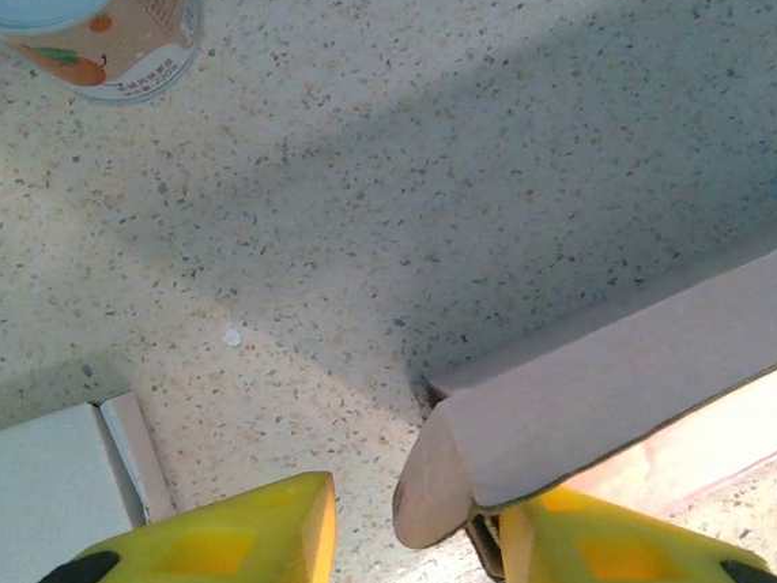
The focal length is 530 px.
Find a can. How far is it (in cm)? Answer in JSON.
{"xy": [116, 42], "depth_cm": 18.7}
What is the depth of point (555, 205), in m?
0.236
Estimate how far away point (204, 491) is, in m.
0.229
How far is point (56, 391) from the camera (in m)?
0.226
